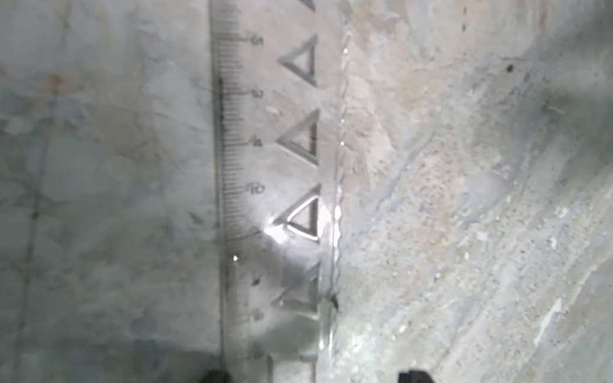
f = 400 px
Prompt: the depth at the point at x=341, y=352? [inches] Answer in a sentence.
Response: The camera is separated from the point at x=341, y=352 by 5in.

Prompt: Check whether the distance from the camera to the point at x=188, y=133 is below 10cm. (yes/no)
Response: Yes

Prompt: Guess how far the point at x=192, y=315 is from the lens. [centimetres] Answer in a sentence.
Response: The estimated depth of the point at x=192, y=315 from the camera is 9cm.

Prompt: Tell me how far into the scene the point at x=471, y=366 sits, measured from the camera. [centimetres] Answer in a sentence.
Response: Looking through the camera, the point at x=471, y=366 is about 16cm away.

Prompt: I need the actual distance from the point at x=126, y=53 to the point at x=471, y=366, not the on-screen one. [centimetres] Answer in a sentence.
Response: From the point at x=126, y=53 to the point at x=471, y=366 it is 15cm.

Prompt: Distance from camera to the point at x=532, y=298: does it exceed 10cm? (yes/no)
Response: Yes

